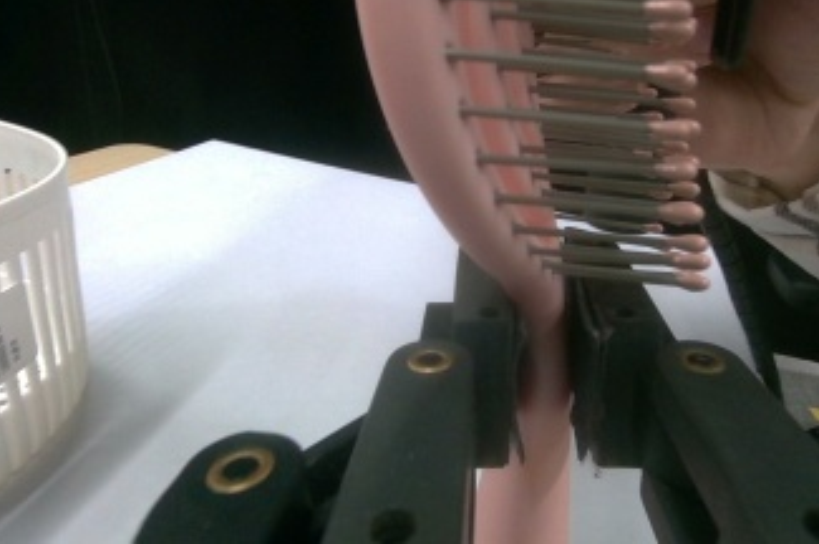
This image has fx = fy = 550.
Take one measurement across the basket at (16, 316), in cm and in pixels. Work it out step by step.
Actual size ≈ 13.0 cm
Opposite edges: (17, 127), (17, 469)
Size in the image = 469 - 127 = 342 px
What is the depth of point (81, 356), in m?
0.215
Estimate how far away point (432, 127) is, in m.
0.069
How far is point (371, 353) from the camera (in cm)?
28.1
